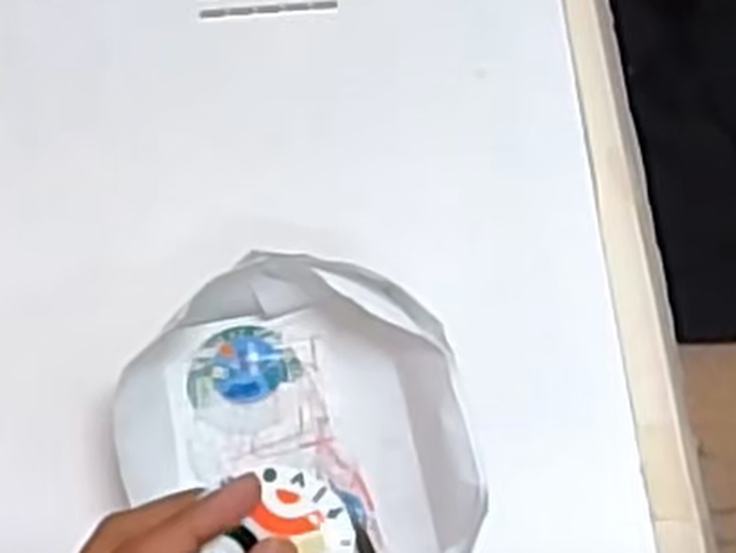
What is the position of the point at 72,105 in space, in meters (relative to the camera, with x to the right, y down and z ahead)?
(-0.172, -0.100, 0.667)

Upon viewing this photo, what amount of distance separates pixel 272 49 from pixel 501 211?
0.556ft

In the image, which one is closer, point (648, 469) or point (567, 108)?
point (648, 469)

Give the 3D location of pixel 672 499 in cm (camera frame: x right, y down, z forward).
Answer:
(15.0, 11.0, 59.1)

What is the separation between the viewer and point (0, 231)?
635mm

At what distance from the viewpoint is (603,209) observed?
0.645 m

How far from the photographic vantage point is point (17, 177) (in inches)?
25.51

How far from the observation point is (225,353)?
1.987 feet

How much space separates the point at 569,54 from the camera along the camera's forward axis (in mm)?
678

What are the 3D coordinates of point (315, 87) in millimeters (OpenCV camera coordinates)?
(-31, -110, 675)

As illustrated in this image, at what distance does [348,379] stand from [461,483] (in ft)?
0.284

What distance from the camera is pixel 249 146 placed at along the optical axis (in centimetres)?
66.5

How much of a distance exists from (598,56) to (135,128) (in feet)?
0.895

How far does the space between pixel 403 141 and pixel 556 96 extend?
0.297 ft

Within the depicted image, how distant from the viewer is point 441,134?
0.660 metres

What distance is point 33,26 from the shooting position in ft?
2.237

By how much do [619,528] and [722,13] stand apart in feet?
1.298

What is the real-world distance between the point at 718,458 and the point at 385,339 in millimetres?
296

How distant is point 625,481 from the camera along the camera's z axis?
59.1 cm
